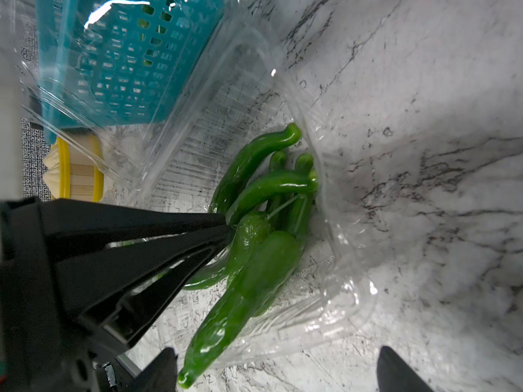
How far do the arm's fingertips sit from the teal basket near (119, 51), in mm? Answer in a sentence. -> Measured from the fingertips, the teal basket near (119, 51) is 234 millimeters away.
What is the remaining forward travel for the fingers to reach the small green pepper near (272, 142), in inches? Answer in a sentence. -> In the gripper's forward direction, the gap from the tips to the small green pepper near (272, 142) measures 4.3 inches.
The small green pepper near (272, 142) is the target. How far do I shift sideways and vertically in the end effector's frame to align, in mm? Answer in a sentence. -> To center the small green pepper near (272, 142) on the tool axis, the gripper moves 4 millimeters left and 55 millimeters up.
